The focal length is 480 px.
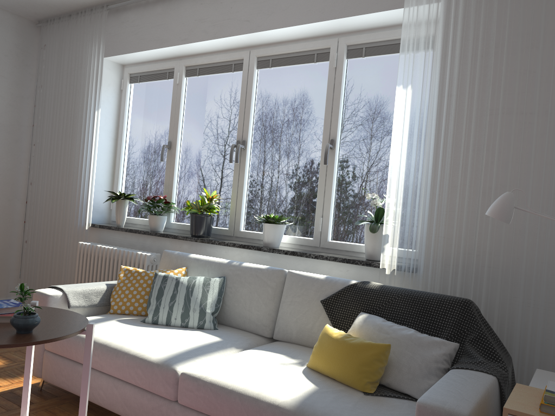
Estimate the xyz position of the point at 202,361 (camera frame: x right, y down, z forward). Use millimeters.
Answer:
(-362, 697, 2315)

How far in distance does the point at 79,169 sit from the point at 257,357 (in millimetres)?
2861

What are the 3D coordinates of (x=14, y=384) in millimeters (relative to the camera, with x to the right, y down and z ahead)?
(-1589, 1015, 2902)

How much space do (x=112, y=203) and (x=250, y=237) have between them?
5.42ft

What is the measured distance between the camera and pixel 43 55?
15.6ft

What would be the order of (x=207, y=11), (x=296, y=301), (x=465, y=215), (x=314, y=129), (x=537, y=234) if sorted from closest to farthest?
(x=537, y=234) → (x=465, y=215) → (x=296, y=301) → (x=314, y=129) → (x=207, y=11)

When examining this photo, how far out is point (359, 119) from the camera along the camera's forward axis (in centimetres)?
324

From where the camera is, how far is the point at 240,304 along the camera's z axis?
288cm

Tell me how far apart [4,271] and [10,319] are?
355 cm

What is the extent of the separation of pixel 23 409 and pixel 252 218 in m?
2.02

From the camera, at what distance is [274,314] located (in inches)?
110

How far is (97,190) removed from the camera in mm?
4431

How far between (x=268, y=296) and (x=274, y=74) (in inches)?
68.8

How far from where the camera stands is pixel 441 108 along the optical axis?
260 cm

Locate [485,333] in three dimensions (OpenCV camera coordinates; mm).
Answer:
(934, 529, 2160)

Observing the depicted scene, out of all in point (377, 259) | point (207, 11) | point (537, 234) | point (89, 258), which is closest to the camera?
point (537, 234)

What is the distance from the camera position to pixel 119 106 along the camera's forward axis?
456 cm

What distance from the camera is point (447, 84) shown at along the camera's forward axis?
2.60 metres

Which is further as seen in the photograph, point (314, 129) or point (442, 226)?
point (314, 129)

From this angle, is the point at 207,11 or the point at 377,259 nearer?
the point at 377,259

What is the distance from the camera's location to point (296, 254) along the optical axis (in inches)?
123

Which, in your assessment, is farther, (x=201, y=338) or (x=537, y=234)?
(x=201, y=338)

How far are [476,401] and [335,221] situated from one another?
70.9 inches
